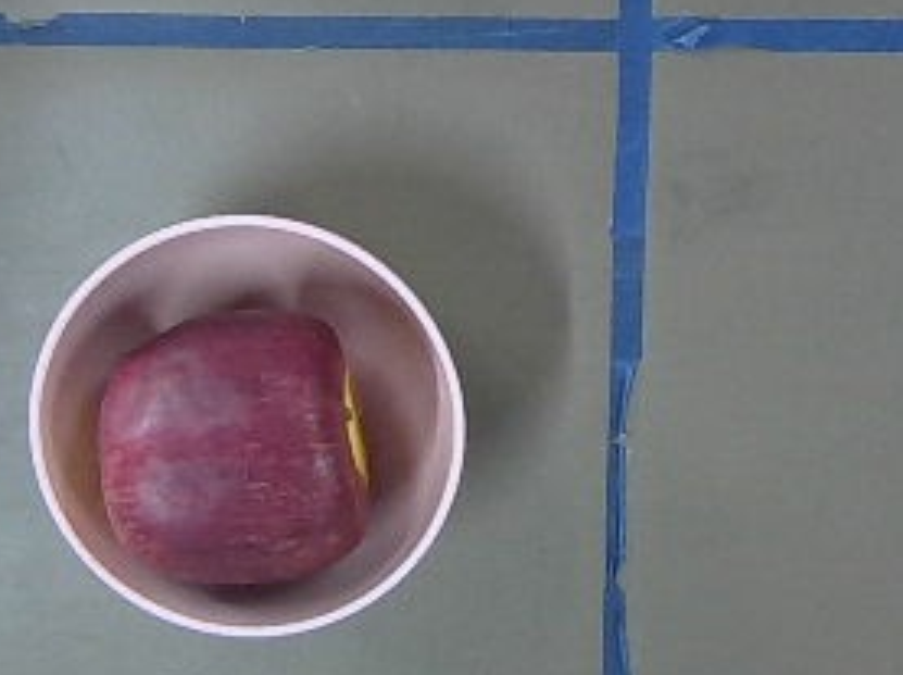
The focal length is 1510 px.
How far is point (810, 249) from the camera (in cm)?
46.4
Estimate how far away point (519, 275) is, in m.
0.466
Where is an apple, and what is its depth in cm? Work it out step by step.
Pixel: (236, 477)
Edge pixels: (214, 318), (247, 580)
Apparent size = √((247 − 214)² + (580 − 318)²) = 264 px
Actual size ≈ 7.1 cm
Distance from the camera = focal length × actual size / apparent size = 1510 × 7.1 / 264 = 40.6 cm
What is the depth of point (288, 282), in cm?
45.0
